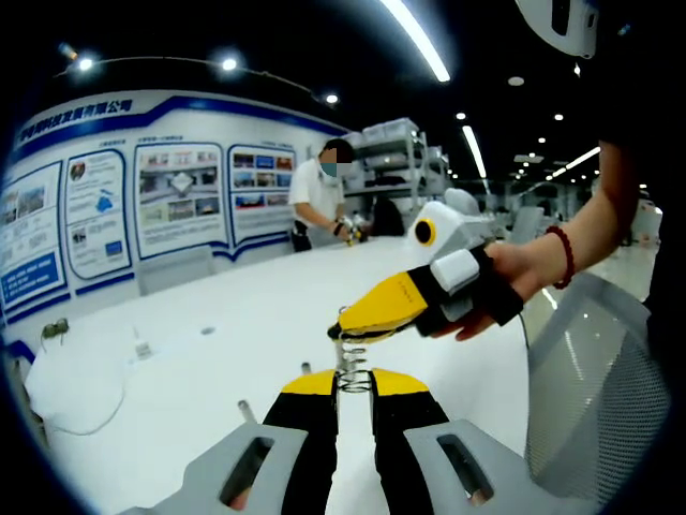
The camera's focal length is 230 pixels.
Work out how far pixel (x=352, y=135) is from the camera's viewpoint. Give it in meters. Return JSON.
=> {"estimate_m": 2.570}
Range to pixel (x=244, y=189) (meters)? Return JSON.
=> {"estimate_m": 2.201}
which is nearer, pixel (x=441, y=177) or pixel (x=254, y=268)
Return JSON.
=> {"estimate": "pixel (x=254, y=268)"}
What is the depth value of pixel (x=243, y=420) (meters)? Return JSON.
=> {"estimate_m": 0.211}
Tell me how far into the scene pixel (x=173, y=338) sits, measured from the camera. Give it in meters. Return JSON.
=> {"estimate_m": 0.391}
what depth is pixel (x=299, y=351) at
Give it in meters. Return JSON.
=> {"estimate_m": 0.374}
